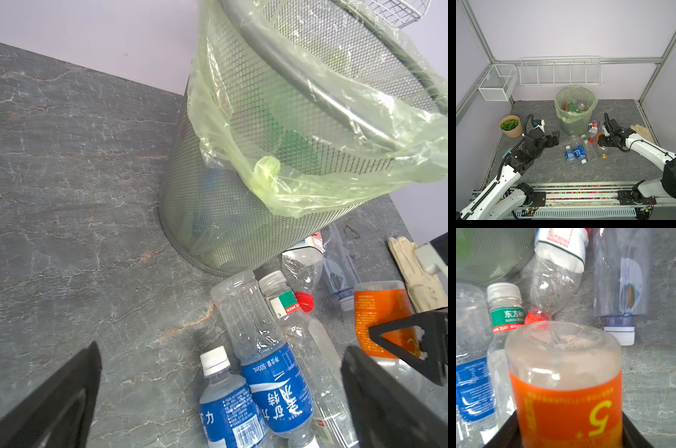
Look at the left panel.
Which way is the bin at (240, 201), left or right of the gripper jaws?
Right.
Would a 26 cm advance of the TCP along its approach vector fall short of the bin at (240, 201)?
No.
